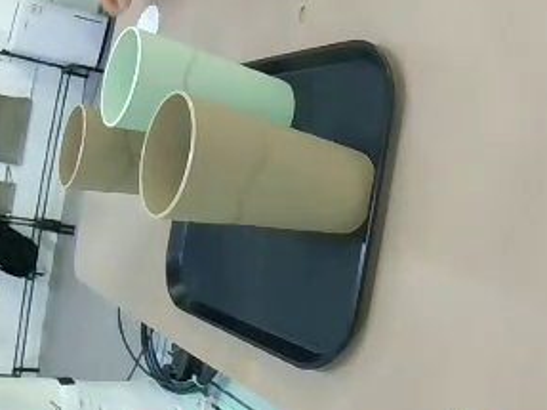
In the real world, the longest dimension of the tan cup @ 222,166 is about 16.6 cm.
Given the tan cup @ 222,166 and the tray @ 284,290, the farther one from the lens is the tray.
The green cup @ 149,67 appears at a camera distance of 52.7 cm.
